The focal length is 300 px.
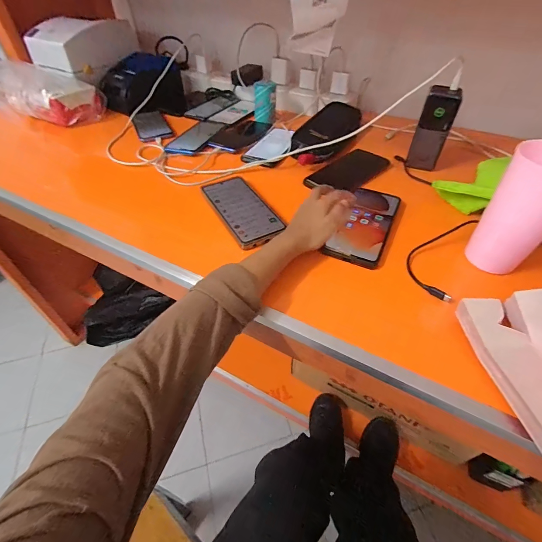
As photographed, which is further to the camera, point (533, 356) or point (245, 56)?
point (245, 56)

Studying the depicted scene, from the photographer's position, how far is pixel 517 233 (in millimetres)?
341

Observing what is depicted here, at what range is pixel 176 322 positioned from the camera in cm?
28.0

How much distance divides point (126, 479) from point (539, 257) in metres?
0.54

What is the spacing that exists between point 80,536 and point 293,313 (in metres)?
0.25

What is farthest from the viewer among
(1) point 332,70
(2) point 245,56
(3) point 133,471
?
(2) point 245,56

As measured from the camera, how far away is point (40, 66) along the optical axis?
75.4 centimetres

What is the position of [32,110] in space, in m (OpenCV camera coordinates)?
(-0.588, -0.397, 0.746)

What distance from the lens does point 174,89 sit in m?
0.81

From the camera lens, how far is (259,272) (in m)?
0.34

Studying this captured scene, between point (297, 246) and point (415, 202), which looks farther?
point (415, 202)

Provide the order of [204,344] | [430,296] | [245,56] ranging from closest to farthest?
[204,344] < [430,296] < [245,56]

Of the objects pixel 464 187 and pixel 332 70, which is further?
pixel 332 70

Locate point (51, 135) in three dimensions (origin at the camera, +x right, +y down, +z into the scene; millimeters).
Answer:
(-575, -353, 792)

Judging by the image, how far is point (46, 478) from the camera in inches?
7.34

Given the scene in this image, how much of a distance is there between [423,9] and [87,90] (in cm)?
82.3

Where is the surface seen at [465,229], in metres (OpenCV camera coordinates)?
(0.269, -0.057, 0.418)

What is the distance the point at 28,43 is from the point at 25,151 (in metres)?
0.27

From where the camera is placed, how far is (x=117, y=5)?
95.1 centimetres

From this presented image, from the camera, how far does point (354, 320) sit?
0.36 m

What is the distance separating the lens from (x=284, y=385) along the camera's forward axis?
1.04m

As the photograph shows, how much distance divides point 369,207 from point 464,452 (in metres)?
0.74
